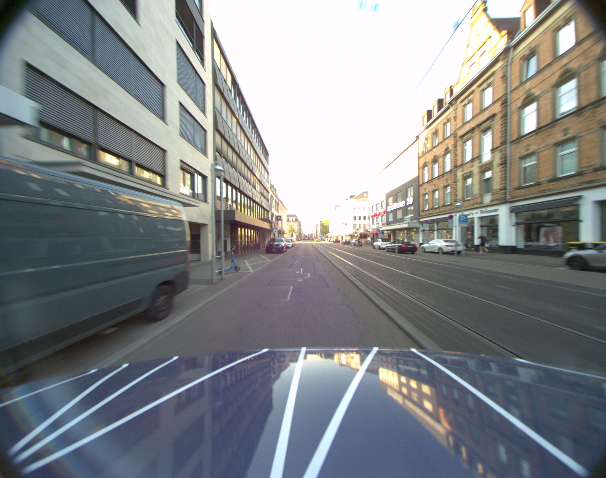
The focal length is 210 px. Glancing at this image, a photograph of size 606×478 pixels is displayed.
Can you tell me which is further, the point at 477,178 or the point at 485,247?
the point at 477,178

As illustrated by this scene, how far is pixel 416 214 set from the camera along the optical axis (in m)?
31.8

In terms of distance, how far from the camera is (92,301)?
9.08 feet

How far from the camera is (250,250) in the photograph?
26.2 m

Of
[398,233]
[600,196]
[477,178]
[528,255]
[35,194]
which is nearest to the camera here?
[35,194]

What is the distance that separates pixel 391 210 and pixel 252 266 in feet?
115

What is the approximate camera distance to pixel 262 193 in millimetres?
32652

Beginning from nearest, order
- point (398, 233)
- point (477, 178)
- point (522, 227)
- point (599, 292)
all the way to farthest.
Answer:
point (599, 292) → point (522, 227) → point (477, 178) → point (398, 233)

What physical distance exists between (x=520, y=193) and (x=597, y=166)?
4.45 m

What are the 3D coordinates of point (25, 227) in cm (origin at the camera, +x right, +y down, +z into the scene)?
(-282, -14, 215)

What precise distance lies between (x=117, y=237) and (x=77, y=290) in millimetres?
886

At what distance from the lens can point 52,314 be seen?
93.6 inches

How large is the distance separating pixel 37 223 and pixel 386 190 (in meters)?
46.9

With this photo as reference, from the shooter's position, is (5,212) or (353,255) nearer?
(5,212)

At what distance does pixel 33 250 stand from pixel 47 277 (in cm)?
33

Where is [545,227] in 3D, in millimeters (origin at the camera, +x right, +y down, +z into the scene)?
(17087, -1010, 15091)

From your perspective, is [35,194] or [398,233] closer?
[35,194]

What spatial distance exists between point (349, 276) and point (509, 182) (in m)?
18.1

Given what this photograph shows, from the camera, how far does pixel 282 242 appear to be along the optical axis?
24013 mm

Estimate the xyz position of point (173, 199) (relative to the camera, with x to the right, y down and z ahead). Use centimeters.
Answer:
(-522, -168, 851)

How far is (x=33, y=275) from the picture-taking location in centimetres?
216

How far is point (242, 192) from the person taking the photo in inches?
863

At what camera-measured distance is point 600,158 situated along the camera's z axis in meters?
11.8
